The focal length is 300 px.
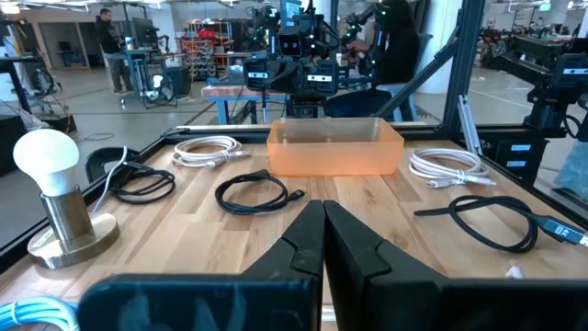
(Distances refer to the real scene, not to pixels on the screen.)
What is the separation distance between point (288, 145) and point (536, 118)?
73.1 cm

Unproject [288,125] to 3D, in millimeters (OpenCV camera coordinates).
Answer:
(-17, -100, 697)

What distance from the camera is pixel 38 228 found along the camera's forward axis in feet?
1.304

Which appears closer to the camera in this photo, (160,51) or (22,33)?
(22,33)

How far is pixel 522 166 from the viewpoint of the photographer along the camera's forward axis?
82.0 centimetres

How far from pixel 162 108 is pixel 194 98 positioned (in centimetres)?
76.1

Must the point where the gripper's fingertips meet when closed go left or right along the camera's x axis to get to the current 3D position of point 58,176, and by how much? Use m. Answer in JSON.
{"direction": "left", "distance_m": 0.286}

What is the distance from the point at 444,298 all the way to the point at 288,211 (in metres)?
0.425

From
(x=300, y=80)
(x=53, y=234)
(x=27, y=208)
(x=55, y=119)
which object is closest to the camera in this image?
(x=53, y=234)

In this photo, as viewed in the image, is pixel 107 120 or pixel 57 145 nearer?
pixel 57 145

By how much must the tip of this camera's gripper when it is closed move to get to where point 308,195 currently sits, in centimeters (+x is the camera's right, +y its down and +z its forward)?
(1.0, 2.6, 38.8)

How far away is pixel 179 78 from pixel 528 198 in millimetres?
4837

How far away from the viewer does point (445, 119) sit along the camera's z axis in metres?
0.760

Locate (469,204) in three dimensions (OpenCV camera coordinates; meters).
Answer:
(0.226, 0.047, 0.385)

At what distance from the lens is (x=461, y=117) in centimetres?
70.7

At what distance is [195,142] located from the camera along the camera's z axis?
0.733 meters

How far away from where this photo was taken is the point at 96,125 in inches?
147.26

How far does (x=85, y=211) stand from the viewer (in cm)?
38.6

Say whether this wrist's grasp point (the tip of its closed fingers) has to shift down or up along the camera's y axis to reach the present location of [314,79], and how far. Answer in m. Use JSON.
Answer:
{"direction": "up", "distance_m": 0.190}

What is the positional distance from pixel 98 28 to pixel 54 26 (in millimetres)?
751

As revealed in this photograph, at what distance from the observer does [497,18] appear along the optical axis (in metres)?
3.586

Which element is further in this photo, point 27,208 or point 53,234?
point 27,208

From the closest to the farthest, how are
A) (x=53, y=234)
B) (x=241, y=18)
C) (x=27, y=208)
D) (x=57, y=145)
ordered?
(x=57, y=145)
(x=53, y=234)
(x=27, y=208)
(x=241, y=18)

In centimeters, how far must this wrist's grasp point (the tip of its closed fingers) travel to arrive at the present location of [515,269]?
29.6

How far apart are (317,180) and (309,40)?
0.906 ft

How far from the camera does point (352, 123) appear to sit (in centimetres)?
66.8

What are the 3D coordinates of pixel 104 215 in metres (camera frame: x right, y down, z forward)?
(-0.276, 0.068, 0.424)
